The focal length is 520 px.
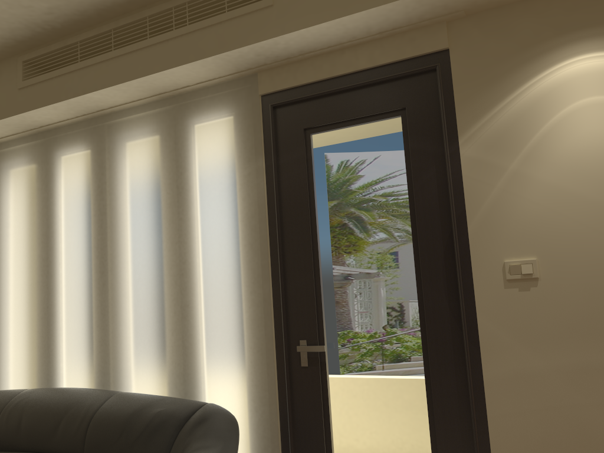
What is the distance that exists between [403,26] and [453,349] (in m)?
1.51

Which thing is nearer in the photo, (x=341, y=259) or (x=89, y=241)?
(x=341, y=259)

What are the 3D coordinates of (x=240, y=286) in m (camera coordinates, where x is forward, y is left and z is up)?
(2.80, 0.33, -0.32)

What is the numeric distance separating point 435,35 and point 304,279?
1.34 metres

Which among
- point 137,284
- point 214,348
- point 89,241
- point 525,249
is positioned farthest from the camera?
point 89,241

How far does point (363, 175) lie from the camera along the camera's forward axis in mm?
2625

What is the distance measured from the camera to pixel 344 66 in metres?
2.64

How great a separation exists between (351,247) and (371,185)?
12.8 inches

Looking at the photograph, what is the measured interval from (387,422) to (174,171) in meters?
1.79

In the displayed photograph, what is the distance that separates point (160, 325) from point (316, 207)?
1146 mm

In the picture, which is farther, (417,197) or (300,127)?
(300,127)

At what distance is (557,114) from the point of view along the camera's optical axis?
2.21m

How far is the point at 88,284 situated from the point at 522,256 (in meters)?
2.52

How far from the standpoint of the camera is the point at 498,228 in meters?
2.28

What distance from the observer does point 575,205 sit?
7.07ft

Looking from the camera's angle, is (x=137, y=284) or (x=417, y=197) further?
(x=137, y=284)

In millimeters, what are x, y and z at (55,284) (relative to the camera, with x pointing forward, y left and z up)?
(3412, 1610, -375)

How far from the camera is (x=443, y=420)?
2.33 m

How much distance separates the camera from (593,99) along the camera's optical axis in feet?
7.08

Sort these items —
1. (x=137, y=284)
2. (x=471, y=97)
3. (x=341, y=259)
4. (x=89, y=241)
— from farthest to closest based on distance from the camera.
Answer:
(x=89, y=241), (x=137, y=284), (x=341, y=259), (x=471, y=97)

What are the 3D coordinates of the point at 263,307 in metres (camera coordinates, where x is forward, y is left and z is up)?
(2.73, 0.20, -0.42)

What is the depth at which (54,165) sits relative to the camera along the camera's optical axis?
11.5 ft

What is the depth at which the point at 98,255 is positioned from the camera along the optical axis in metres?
3.26
